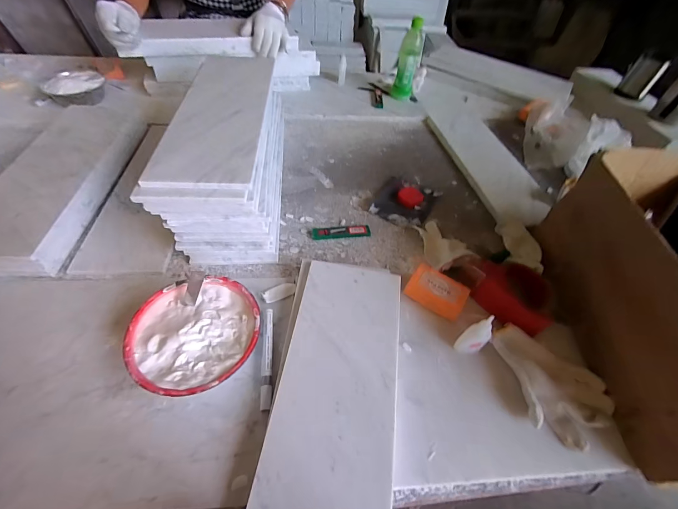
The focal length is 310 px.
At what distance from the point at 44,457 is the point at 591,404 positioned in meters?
0.699

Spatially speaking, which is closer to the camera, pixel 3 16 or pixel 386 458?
pixel 386 458

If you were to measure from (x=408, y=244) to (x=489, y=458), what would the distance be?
365mm

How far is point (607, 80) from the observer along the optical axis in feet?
3.691

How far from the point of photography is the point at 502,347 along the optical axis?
18.38 inches

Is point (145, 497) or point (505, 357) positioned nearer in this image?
point (145, 497)

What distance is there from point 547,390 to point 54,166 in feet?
3.030

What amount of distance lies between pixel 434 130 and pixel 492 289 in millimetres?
582

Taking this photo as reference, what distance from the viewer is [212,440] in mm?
381

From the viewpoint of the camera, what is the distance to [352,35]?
202.4 centimetres

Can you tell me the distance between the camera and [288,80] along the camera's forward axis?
37.64 inches

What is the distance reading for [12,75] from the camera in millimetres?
916

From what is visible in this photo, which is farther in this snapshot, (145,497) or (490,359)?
(490,359)

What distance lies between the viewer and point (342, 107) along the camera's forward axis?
960 millimetres

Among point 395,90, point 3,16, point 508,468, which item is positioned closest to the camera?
point 508,468

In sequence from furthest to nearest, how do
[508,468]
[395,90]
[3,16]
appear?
[3,16]
[395,90]
[508,468]

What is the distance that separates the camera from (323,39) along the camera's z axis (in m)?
2.023

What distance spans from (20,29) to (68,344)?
2281 mm

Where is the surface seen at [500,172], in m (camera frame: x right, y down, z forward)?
(0.414, -0.210, 0.796)

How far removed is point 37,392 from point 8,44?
7.676 feet

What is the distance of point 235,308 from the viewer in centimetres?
46.3

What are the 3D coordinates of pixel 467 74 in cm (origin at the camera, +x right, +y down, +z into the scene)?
(46.7, -65.5, 113.3)

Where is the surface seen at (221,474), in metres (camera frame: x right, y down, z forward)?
(-0.137, 0.256, 0.361)
